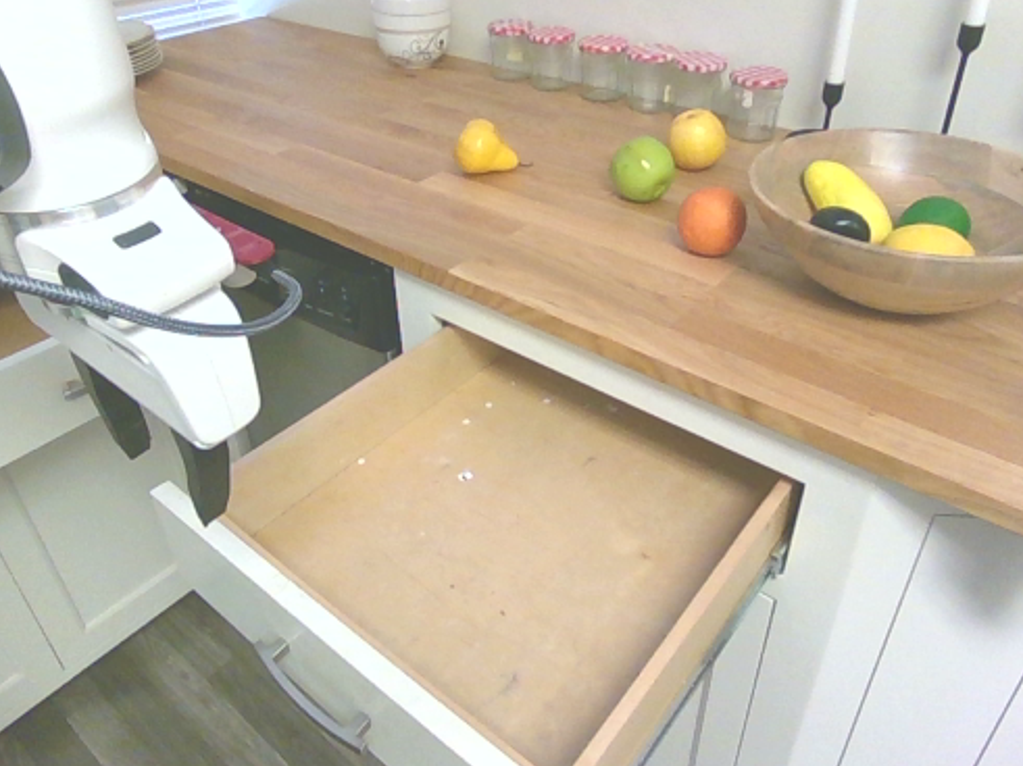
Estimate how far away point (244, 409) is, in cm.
42.3
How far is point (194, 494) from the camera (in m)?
0.486
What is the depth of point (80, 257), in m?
0.377
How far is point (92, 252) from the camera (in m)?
0.379
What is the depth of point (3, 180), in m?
0.334
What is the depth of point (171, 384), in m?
0.389
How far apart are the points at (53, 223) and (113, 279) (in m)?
0.042
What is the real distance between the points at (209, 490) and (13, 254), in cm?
17.8
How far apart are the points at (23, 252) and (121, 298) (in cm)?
6.1
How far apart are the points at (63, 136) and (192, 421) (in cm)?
14.5
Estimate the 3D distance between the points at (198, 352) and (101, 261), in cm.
6.1
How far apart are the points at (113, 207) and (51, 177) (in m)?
0.030
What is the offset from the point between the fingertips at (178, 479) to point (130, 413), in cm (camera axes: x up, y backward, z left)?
4.4, -0.1, 3.2
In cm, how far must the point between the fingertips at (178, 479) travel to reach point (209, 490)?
5.9
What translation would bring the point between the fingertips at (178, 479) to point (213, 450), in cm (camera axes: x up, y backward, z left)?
3.0, 6.1, -4.6
